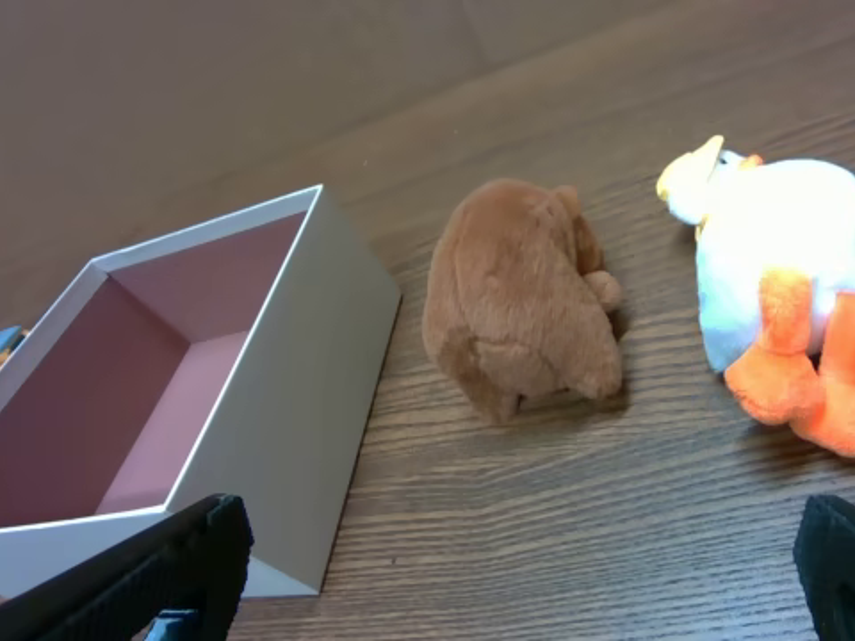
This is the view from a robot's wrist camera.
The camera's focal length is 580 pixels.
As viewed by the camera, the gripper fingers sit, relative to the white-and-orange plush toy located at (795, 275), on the left.
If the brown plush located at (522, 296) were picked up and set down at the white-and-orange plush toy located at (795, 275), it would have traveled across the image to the right.
